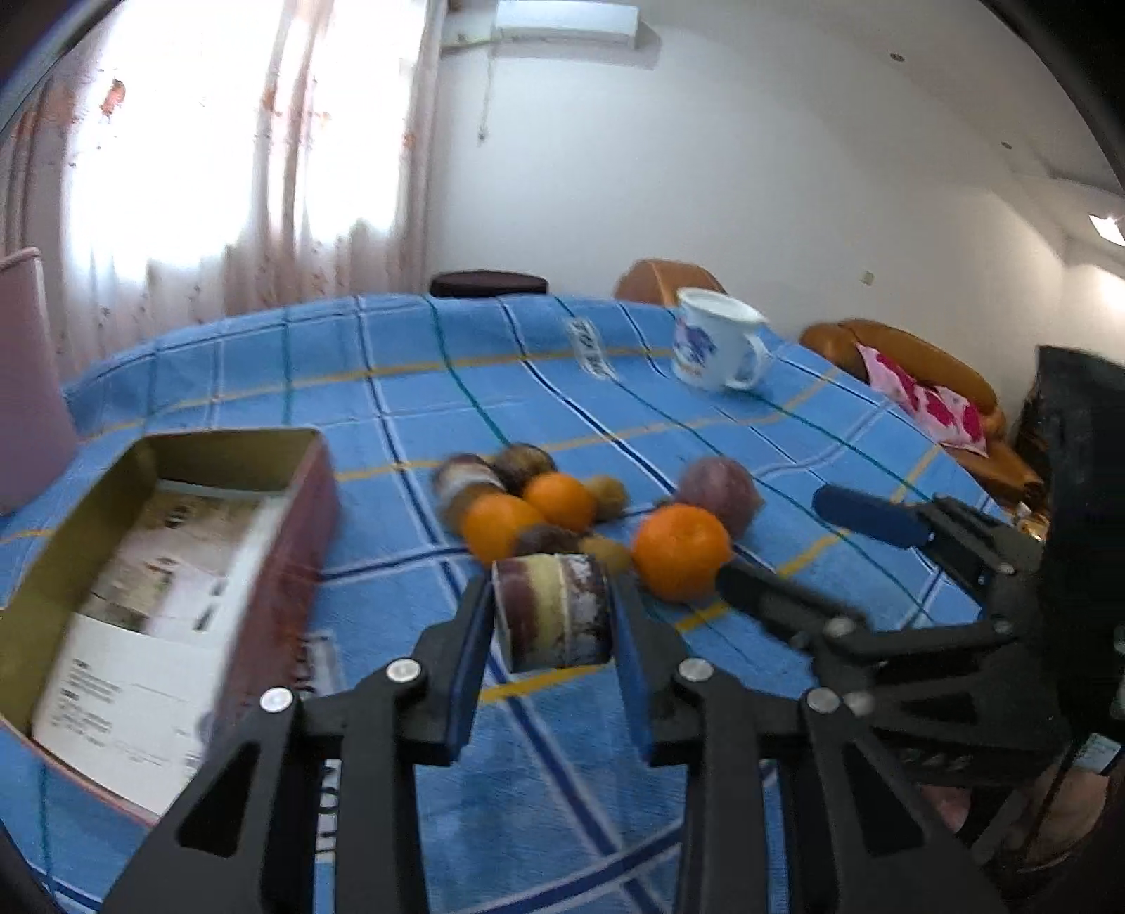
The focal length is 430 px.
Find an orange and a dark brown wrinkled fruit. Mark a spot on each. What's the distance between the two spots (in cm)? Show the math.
Orange: pixel (681, 547), depth ≈ 18.0 cm
Dark brown wrinkled fruit: pixel (517, 465), depth ≈ 24.3 cm
Difference across the image ≈ 8.5 cm
Depth difference = 24.3 - 18.0 = 6.3 cm
Distance = √(difference across the image² + depth difference²) = √(8.5² + 6.3²) = 10.6 cm
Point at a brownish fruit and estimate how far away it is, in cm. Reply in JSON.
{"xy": [721, 486], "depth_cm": 20.8}
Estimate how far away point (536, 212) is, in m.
2.141
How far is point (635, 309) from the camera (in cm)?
50.4
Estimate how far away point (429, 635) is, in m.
0.092
